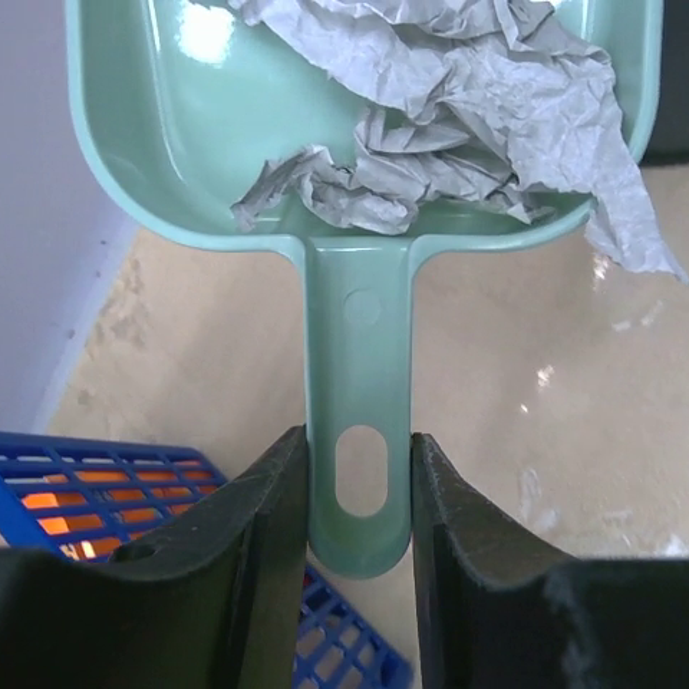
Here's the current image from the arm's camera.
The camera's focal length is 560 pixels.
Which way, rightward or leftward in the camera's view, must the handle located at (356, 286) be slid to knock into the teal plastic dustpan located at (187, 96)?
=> leftward
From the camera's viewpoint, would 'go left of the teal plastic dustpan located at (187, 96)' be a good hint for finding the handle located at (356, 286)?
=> no
